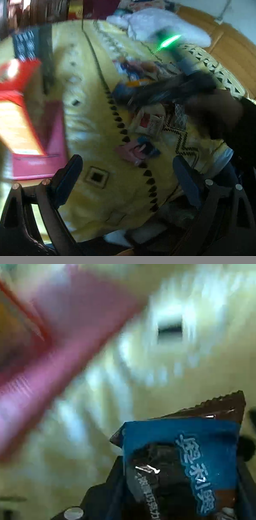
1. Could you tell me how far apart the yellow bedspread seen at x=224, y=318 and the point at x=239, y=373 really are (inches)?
1.7 inches
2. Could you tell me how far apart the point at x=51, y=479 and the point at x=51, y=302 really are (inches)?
6.0 inches
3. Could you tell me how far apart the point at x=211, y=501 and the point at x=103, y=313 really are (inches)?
6.4 inches
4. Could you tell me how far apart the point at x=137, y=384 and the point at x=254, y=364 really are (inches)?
3.1 inches
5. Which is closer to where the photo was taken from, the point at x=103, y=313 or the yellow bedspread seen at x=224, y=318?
the yellow bedspread seen at x=224, y=318
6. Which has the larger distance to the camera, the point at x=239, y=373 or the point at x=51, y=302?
the point at x=51, y=302
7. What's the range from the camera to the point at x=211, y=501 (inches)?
3.5 inches
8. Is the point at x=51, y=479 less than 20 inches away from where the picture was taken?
yep
